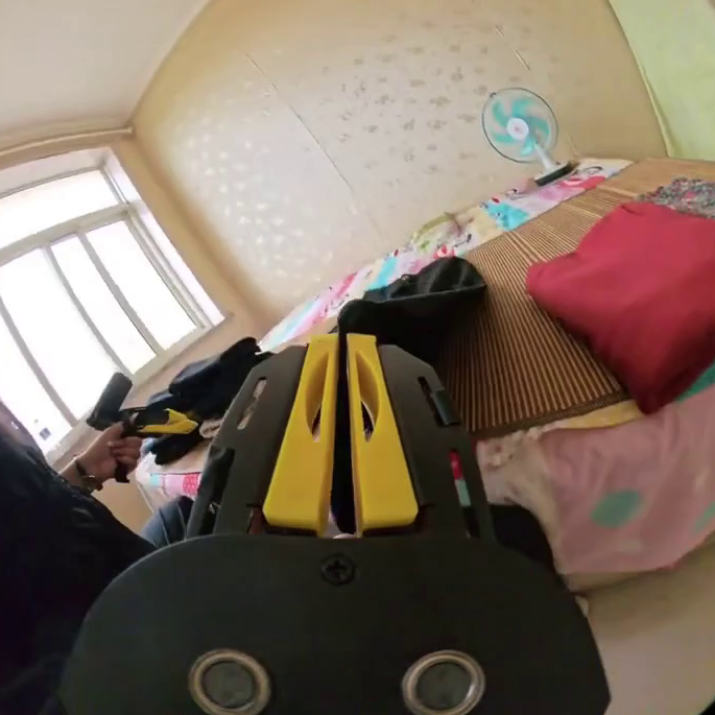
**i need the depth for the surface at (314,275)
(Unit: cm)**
Depth: 207.8 centimeters.

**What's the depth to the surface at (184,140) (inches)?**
About 68.0 inches from the camera.

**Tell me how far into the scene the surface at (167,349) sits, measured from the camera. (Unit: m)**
The surface at (167,349) sits about 1.955 meters away.

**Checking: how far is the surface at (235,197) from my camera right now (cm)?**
It's 191.4 centimeters away.

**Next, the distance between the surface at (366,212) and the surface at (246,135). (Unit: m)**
Just about 1.069 meters.

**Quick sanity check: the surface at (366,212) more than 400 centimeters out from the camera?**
No

